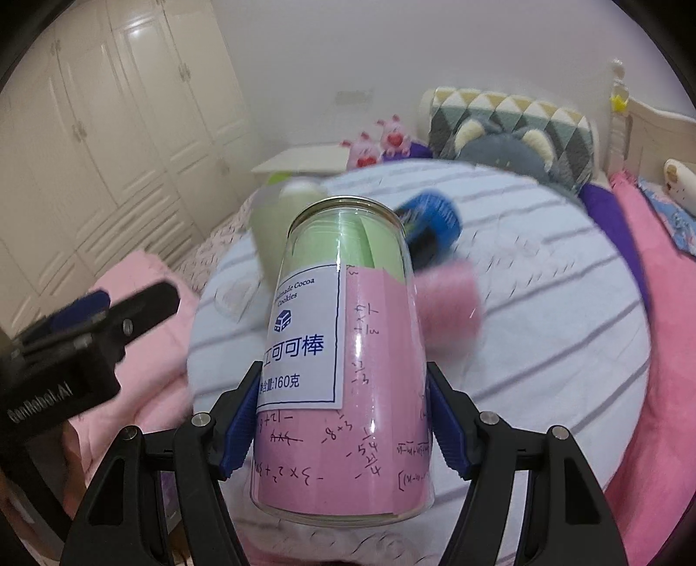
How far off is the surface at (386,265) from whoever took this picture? 104 mm.
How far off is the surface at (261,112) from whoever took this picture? 1511 mm.
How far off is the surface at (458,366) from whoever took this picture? 181 mm.
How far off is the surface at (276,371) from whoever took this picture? 83 mm.
